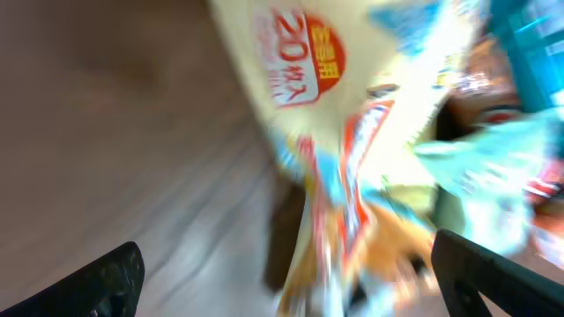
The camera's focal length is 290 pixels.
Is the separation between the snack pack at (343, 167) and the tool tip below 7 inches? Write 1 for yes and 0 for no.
1

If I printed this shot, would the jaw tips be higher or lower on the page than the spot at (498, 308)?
higher

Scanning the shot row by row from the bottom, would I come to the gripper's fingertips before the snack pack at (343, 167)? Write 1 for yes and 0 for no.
1

